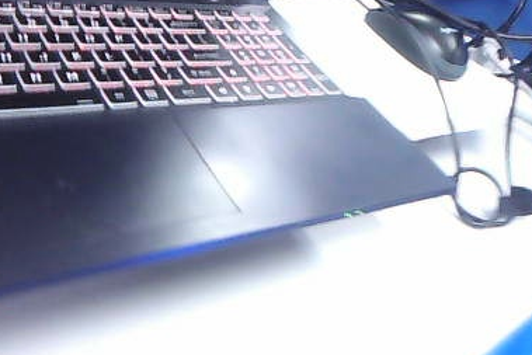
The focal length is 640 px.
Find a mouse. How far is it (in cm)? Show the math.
Position in the image: (419, 35)
Edge pixels: (406, 58), (432, 15)
Span in the image = √((432 − 406)² + (58 − 15)²) = 50 px
Physical span ≈ 4.4 cm
Depth = focal length × physical span / span in the image = 640 × 4.4 / 50 = 56.3 cm
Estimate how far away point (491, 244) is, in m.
0.451
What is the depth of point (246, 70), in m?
0.404
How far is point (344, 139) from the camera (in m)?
0.374
